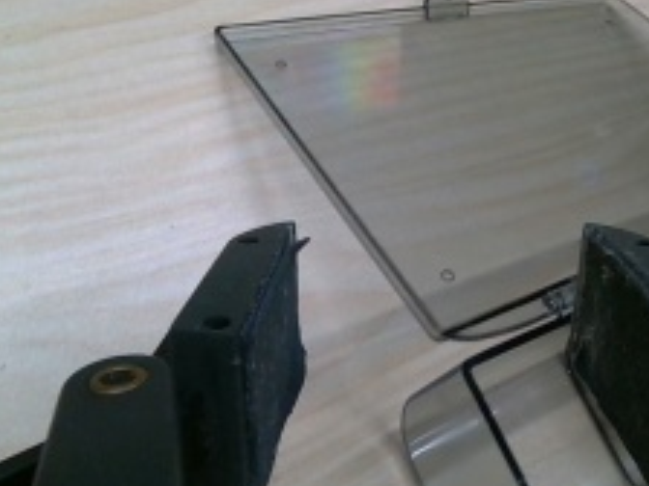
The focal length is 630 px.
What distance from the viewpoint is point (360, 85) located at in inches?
8.27

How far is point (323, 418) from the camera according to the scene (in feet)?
0.518

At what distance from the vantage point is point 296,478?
150 mm

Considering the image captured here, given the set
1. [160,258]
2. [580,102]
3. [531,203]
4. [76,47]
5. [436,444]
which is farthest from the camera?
[580,102]

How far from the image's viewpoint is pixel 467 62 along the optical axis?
0.230 meters

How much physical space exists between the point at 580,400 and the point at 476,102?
0.109 metres

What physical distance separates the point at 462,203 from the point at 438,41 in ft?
0.223

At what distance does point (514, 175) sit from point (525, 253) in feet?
0.098

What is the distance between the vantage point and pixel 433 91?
0.218 metres

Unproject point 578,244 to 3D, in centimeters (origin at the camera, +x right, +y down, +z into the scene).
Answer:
(8.6, 0.0, 20.6)

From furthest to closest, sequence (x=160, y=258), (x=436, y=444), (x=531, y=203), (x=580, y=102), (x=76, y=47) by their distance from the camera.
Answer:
(x=580, y=102)
(x=531, y=203)
(x=76, y=47)
(x=160, y=258)
(x=436, y=444)

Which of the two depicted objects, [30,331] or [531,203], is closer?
[30,331]

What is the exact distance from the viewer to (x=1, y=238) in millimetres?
157

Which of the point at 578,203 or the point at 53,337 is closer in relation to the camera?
the point at 53,337

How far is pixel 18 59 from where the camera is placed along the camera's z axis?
179 millimetres

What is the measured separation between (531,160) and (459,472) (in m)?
0.124

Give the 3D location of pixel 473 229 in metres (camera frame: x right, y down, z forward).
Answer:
(0.048, -0.004, 0.197)

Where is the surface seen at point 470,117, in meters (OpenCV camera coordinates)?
(0.052, -0.044, 0.218)

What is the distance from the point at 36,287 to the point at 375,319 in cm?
8.4

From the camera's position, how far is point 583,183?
0.220 metres

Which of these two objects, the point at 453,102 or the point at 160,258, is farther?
the point at 453,102

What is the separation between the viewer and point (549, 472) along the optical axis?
6.51 inches
